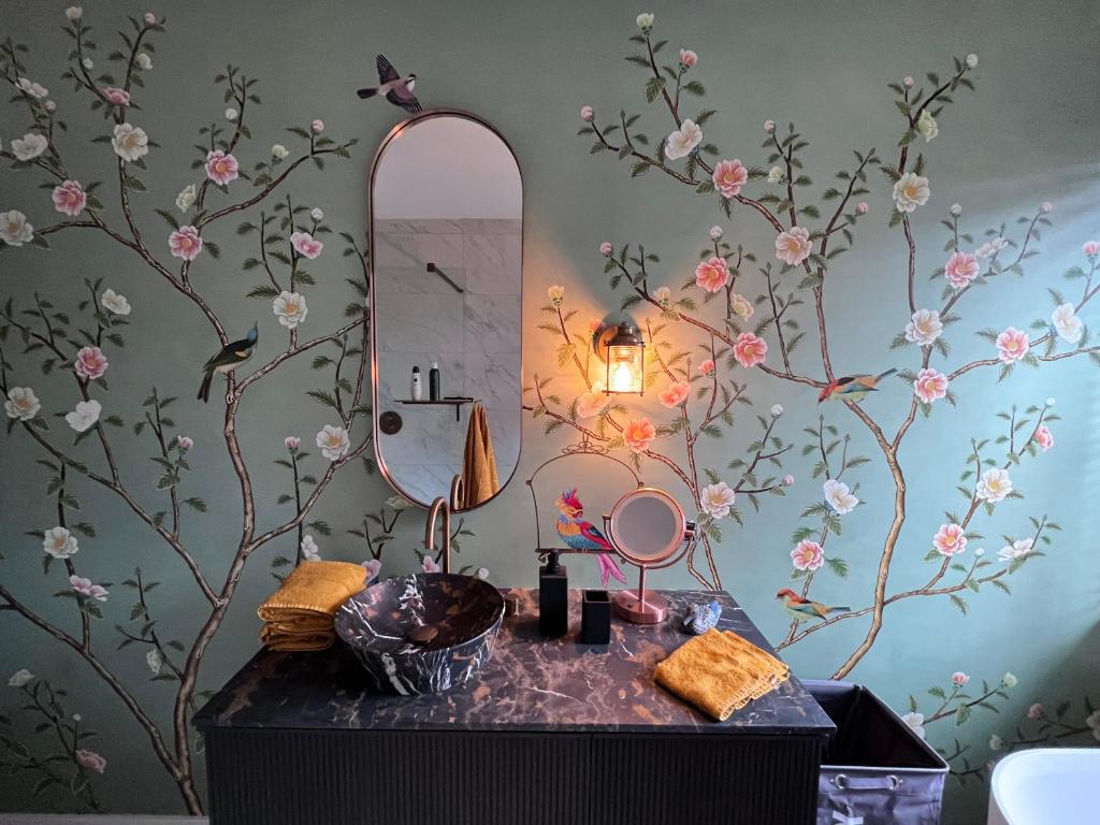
**Question:** Please report the distance between the lens and the black soap dispenser at (553, 597).
**Answer:** 4.8 ft

**Question:** Please report the distance between the lens and the spot at (277, 53).
**Answer:** 5.3 ft

**Question:** Please report the distance between the lens and the oval mirror at (446, 307).
**Answer:** 5.4 ft

